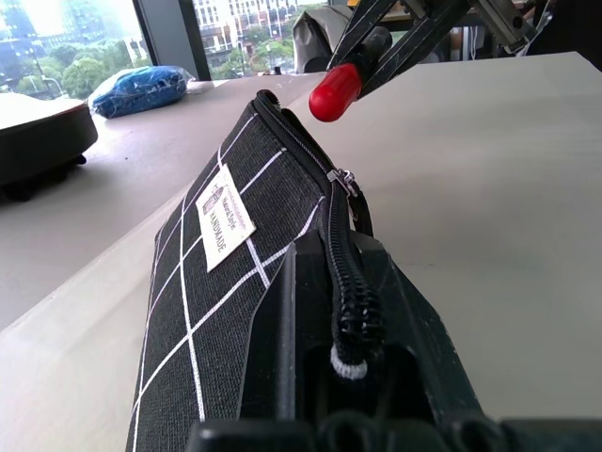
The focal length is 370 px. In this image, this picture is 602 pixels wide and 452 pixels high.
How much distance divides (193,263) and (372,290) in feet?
0.387

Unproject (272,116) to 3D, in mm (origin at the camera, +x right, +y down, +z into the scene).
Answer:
(-13, -52, 169)

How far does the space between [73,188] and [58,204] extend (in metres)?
0.035

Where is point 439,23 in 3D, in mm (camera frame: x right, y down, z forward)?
(67, -99, 175)

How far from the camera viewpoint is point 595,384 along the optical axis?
144mm

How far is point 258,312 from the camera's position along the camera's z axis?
7.1 centimetres

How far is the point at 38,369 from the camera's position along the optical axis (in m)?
0.185

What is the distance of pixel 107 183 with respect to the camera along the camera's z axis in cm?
38.3

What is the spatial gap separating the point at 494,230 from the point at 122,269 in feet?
0.796

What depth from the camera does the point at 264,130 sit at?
0.171 m

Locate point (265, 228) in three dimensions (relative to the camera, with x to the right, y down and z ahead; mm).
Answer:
(-13, 0, 137)

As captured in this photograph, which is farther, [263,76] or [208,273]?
[263,76]

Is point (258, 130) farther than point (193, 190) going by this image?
No

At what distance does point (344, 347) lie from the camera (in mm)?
61

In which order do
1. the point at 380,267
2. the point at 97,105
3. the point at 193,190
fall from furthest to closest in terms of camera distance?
the point at 97,105 > the point at 193,190 > the point at 380,267

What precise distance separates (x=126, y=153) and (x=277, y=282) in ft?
1.472

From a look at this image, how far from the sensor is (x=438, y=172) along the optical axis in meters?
0.297

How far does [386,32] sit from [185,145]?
0.323m

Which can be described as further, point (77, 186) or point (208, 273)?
point (77, 186)

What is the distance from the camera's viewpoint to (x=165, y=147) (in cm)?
45.4

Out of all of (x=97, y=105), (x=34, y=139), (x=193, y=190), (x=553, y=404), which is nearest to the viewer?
(x=553, y=404)

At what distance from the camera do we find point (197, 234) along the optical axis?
0.179 metres

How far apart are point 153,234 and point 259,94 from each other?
0.152m
